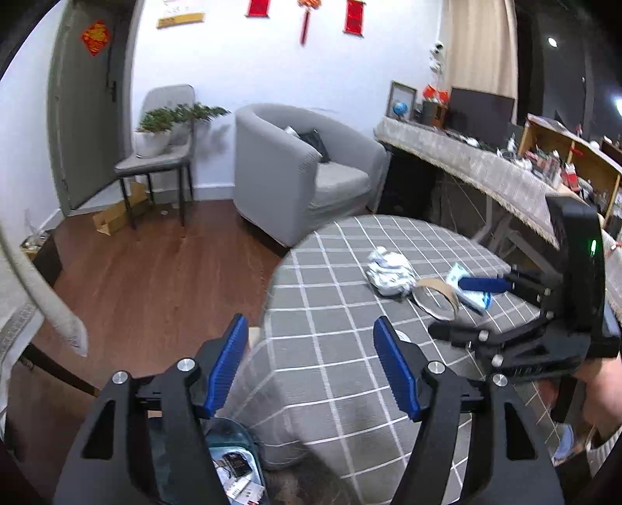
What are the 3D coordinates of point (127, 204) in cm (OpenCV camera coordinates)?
(-96.6, -28.0, 97.8)

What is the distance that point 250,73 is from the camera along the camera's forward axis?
1.110m

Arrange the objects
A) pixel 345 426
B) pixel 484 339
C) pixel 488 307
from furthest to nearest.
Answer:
pixel 488 307 → pixel 345 426 → pixel 484 339

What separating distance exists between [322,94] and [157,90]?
107.3 centimetres

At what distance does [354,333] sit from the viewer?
0.715 feet

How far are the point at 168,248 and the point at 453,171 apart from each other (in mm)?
1496

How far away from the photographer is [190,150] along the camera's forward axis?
3.627 ft

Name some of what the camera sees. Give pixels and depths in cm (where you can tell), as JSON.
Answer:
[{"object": "wrapper", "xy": [390, 272], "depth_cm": 25.1}, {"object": "teal bin", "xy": [233, 466]}]

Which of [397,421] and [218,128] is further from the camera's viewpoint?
[218,128]

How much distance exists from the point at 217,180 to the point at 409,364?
1.669 metres

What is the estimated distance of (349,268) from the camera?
0.296 meters

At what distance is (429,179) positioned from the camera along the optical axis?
5.199 ft

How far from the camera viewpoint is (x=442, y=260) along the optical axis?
0.345 metres

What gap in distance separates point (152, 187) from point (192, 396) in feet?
5.556

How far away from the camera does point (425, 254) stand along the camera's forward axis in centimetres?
35.0

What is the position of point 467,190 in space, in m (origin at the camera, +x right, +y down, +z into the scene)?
(1.078, -0.450, 1.317)

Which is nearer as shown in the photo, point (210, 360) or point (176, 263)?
point (210, 360)

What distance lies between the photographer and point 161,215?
4.370ft
